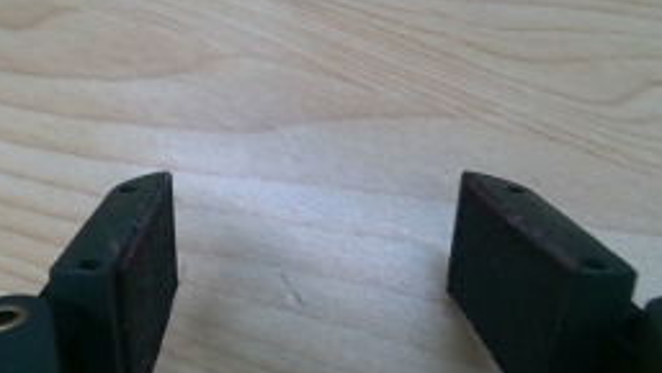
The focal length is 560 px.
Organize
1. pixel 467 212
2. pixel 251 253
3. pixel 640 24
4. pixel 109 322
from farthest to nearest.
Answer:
pixel 640 24 > pixel 251 253 > pixel 467 212 > pixel 109 322

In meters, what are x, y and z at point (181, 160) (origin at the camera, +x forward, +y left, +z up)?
(0.130, 0.036, 0.006)

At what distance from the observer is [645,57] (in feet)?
0.462

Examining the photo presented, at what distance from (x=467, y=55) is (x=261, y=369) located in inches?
3.54

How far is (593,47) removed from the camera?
143mm

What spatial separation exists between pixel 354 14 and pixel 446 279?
76 millimetres

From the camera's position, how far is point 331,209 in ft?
0.405

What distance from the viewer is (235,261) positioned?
0.118m

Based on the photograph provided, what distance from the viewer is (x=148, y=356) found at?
79mm

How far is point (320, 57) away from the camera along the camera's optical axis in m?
0.144

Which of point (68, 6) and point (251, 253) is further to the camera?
point (68, 6)

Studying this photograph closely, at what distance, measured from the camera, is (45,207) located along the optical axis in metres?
0.125

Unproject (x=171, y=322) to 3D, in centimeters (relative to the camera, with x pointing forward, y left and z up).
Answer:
(11.2, 3.3, -2.8)

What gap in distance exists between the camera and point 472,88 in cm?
13.8

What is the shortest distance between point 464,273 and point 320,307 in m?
0.029

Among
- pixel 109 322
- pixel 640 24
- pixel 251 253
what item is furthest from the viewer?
pixel 640 24

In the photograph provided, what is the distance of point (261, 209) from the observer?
124 mm

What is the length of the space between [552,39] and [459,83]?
0.087 ft

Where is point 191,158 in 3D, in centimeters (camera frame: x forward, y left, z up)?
(13.0, 3.3, 0.7)

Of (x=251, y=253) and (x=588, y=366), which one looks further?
(x=251, y=253)

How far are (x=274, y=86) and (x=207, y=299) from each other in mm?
56

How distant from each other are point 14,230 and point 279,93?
0.232ft
